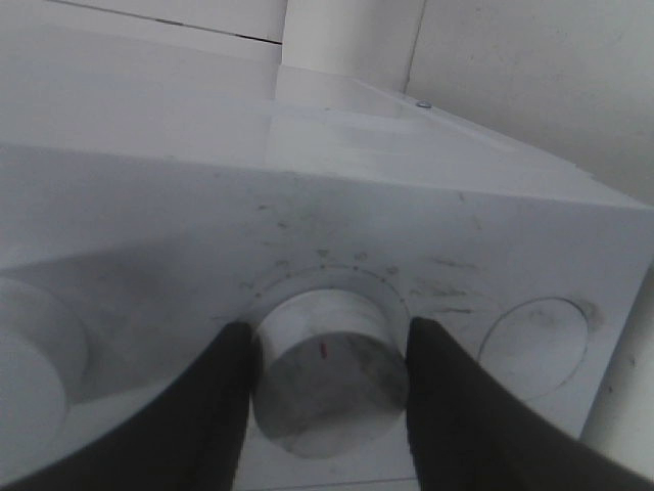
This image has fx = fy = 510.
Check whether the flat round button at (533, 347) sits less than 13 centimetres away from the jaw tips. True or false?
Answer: true
